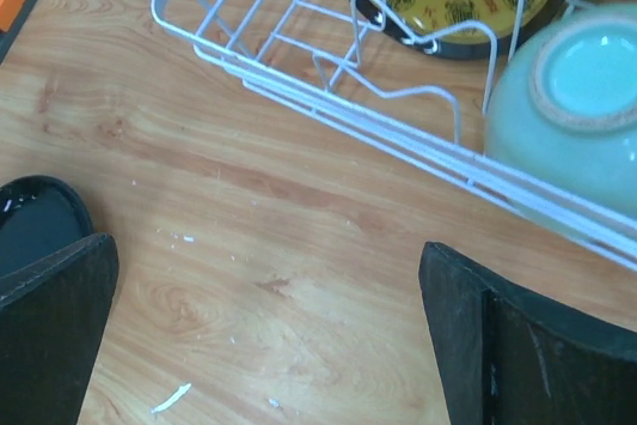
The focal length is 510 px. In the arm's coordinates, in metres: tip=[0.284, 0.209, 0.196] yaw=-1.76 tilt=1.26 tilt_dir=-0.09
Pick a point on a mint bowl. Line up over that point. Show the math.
Mint bowl: pixel (622, 111)
Spot straight below the gripper: (369, 318)
Error right in the image ≈ 0.122 m
Error up in the image ≈ 0.062 m
Image right, in the arm's axes = (cos(yaw), sin(yaw)) = (cos(-1.76), sin(-1.76)) = (-0.188, -0.982)
Image up, in the arm's axes = (-sin(yaw), cos(yaw)) = (0.982, -0.188)
Move = error right × image right + error up × image up = 0.122 × (-0.188, -0.982) + 0.062 × (0.982, -0.188) = (0.038, -0.131) m
Goal = tip + move = (0.284, 0.209) + (0.038, -0.131) = (0.322, 0.078) m
Distance to move = √(0.038² + (-0.131)²) = 0.136 m
Lined up already (within 0.02 m)? 0.136 ≥ 0.02, so no
